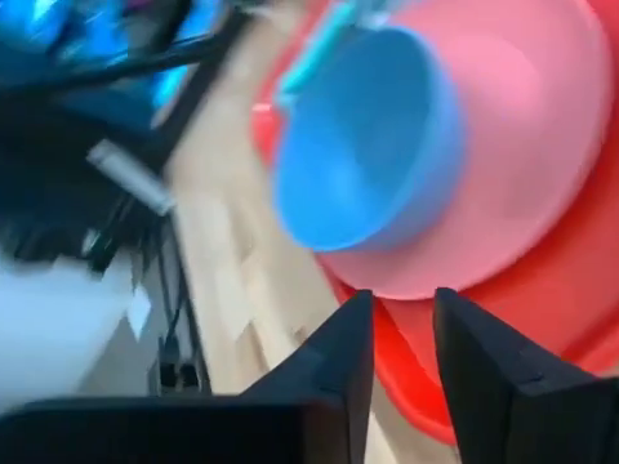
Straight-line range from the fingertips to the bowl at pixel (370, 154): 23 centimeters.
